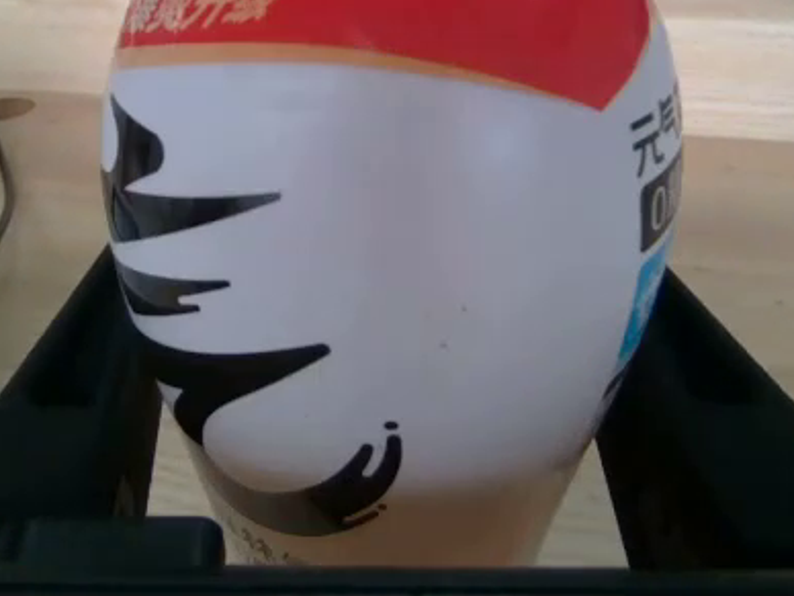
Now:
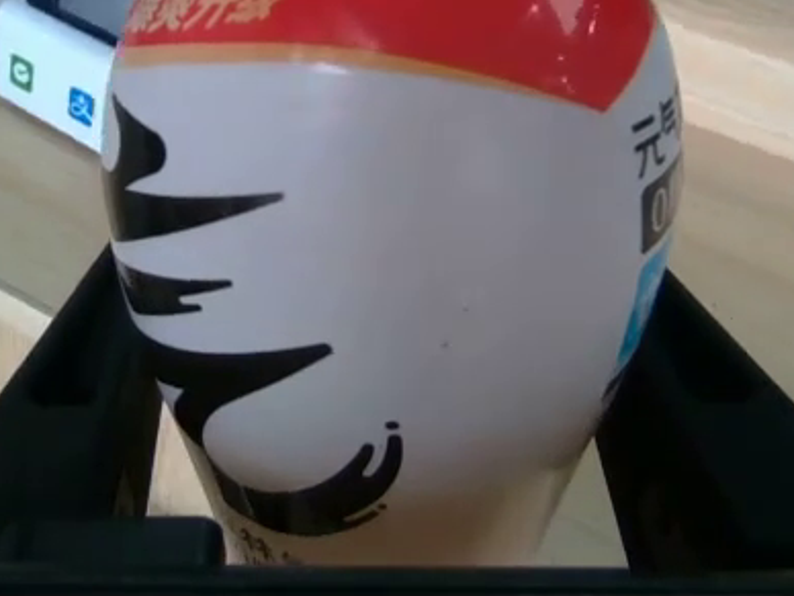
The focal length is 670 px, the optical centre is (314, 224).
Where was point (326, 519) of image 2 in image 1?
on the gripper
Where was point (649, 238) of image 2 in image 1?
on the gripper
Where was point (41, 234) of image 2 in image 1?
out of view
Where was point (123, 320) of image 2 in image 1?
on the gripper
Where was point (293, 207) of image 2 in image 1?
moved
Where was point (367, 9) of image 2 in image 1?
moved
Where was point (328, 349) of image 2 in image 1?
moved
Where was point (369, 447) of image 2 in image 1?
moved
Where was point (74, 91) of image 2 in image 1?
out of view
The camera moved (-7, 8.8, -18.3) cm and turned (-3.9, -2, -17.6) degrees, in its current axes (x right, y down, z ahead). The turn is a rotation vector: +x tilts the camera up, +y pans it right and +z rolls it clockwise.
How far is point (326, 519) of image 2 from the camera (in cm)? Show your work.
Same point in image 1: it moves with the camera, so can't triangulate
Depth ≈ 8.2 cm
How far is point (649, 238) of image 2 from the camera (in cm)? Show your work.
Same point in image 1: it moves with the camera, so can't triangulate
Depth ≈ 7.4 cm
